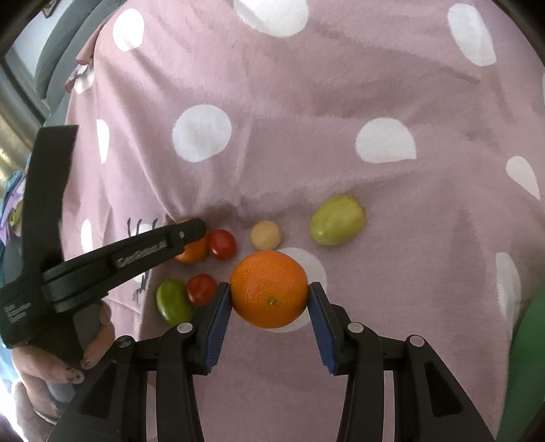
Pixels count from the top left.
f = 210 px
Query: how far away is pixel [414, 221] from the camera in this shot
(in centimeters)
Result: 13.9 centimeters.
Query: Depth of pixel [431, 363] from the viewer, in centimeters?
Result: 4.7 centimeters.
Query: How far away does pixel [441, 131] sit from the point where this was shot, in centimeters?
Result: 16.0 centimeters.
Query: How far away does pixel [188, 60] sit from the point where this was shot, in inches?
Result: 6.7 inches.
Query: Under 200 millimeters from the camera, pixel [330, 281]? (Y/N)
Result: Y.
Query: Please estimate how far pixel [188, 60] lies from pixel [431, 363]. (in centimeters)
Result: 29.8 centimeters.
